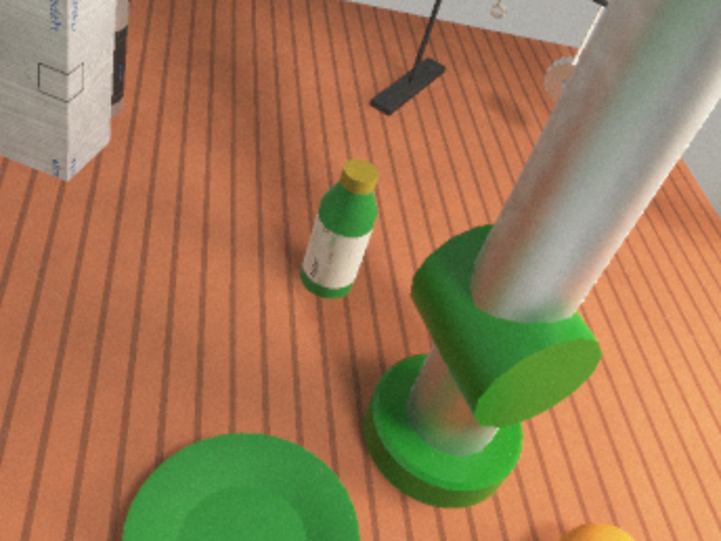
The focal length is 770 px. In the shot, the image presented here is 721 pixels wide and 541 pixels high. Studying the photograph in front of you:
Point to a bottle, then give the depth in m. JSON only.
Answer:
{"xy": [340, 231], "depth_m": 0.657}

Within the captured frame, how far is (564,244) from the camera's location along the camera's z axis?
43.4 centimetres

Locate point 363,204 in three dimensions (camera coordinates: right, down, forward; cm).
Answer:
(0.4, -5.5, 64.7)

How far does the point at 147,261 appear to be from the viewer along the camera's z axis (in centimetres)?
69.6

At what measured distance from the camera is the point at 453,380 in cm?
54.0

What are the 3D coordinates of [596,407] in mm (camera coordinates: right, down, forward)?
(218, 127, 703)

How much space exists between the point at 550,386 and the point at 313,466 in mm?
184

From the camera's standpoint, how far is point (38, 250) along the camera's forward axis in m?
0.676

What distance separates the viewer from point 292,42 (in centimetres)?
100.7

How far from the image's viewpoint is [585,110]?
0.389m

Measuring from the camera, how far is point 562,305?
469 mm

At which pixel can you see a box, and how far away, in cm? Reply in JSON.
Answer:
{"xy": [47, 53], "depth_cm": 64.7}

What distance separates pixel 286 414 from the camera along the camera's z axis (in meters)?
0.623

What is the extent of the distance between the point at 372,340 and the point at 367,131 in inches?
12.45
